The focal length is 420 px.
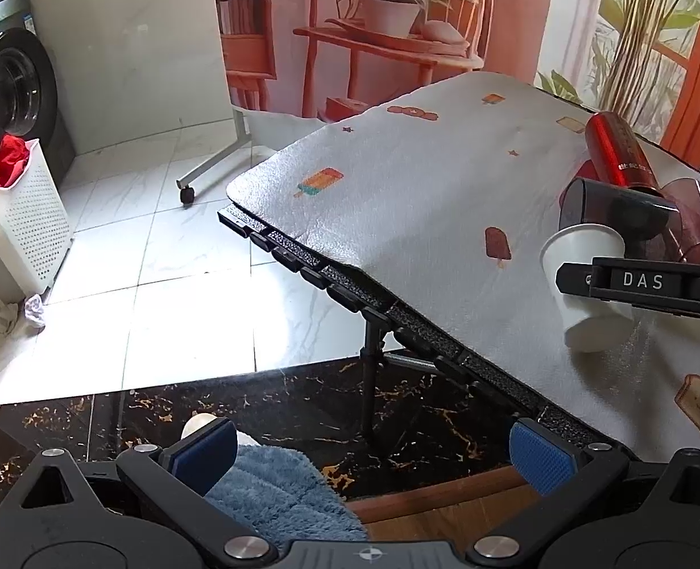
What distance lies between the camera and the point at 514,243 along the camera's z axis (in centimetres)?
31.3

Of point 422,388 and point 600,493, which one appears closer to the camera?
point 600,493

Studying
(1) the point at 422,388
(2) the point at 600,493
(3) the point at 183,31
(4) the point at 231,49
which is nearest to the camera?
(2) the point at 600,493

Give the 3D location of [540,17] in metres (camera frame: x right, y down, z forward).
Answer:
(0.333, -0.496, 0.604)

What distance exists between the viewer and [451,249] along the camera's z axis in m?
0.308

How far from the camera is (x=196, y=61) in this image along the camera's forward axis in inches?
51.65

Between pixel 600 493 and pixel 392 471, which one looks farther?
pixel 392 471

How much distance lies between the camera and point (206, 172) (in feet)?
4.110

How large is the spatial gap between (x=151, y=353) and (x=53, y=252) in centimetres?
48.8

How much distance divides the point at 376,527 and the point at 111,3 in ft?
5.545

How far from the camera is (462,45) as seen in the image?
0.726m

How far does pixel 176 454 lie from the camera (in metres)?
0.096

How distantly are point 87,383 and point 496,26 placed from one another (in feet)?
3.584

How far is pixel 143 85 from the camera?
1332mm

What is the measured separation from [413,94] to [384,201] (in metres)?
0.254

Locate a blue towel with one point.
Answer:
(287, 492)

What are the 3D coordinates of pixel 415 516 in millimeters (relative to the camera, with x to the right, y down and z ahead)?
(101, 364, 593)

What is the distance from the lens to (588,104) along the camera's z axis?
2.175 feet
